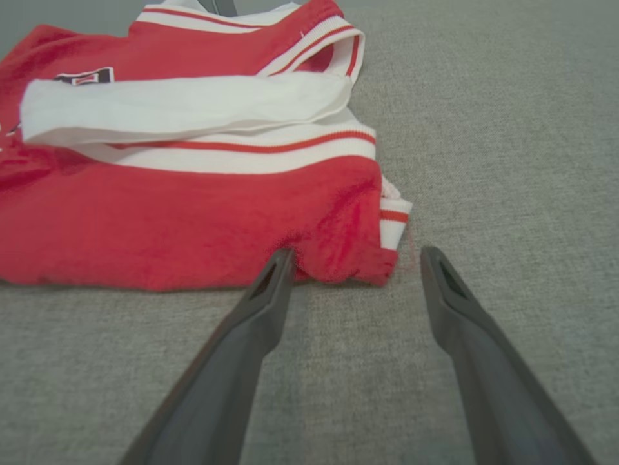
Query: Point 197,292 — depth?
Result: 11.6 cm
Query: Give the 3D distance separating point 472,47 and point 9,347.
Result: 26.9 cm
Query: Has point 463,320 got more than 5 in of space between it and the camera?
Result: No
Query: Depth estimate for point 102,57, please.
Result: 21.0 cm
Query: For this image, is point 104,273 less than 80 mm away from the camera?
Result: No
